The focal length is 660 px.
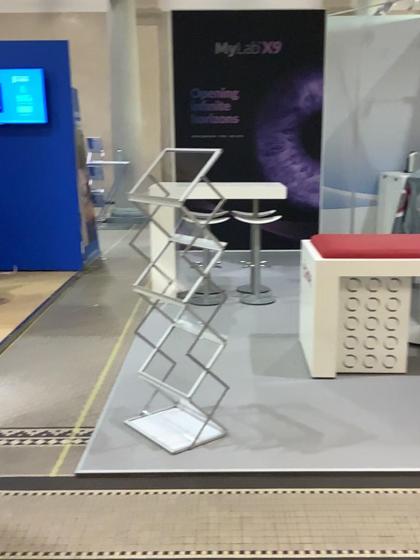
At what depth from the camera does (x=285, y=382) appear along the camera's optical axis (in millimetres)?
4006

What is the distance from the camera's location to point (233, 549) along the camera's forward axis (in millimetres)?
2404

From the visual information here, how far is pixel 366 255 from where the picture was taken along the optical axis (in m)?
3.99

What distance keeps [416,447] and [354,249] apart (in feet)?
4.45

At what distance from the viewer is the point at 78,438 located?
334 centimetres

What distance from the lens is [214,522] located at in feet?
8.47

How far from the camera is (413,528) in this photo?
2527 millimetres

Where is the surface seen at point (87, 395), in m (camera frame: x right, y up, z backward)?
(-0.72, -0.68, -3.89)

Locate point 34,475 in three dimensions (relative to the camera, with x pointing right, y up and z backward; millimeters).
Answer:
(-788, -882, -2977)

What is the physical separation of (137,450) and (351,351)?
162 centimetres

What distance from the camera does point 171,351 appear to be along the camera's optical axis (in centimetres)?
370

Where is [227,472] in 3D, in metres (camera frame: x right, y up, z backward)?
(0.08, -0.87, -2.97)

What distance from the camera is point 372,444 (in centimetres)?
321

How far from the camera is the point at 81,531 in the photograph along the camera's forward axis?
8.31 ft
